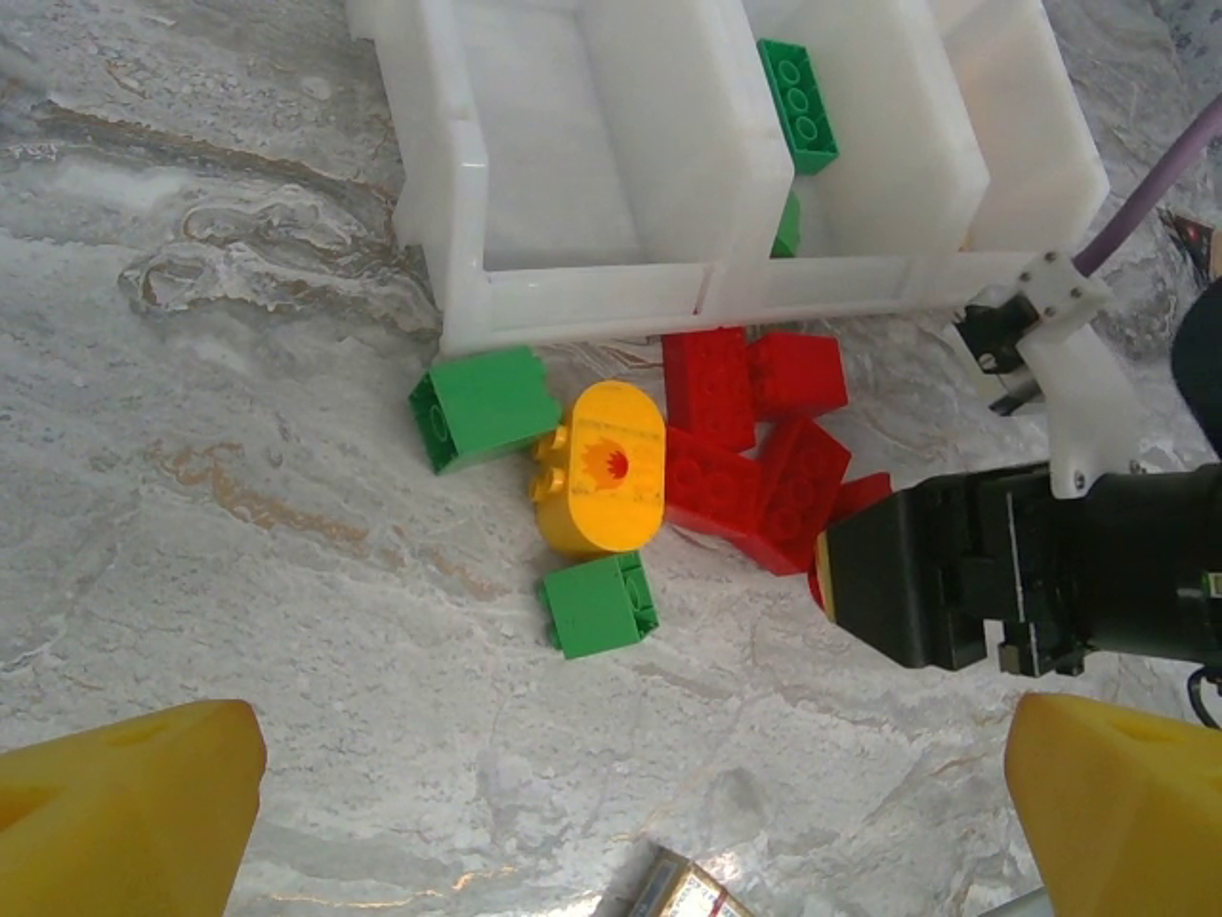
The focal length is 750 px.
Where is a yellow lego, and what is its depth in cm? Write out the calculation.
Pixel: (600, 482)
Edge pixels: (596, 555), (600, 383)
Size in pixels = √((600 − 596)² + (555 − 383)²) = 172 px
True size ≈ 6.3 cm
Distance from the camera = focal length × true size / size in pixels = 750 × 6.3 / 172 = 27.5 cm
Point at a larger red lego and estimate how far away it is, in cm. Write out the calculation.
Pixel: (707, 362)
Edge pixels: (702, 332), (713, 443)
Size in pixels = √((713 − 702)² + (443 − 332)²) = 112 px
True size ≈ 4.8 cm
Distance from the camera = focal length × true size / size in pixels = 750 × 4.8 / 112 = 32.1 cm
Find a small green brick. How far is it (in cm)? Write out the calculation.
Pixel: (787, 62)
Edge pixels: (780, 42), (820, 170)
Size in pixels = √((820 − 780)² + (170 − 42)²) = 134 px
True size ≈ 6.9 cm
Distance from the camera = focal length × true size / size in pixels = 750 × 6.9 / 134 = 38.6 cm
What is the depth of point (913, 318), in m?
0.417
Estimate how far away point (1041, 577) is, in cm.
22.8
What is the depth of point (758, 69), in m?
0.284
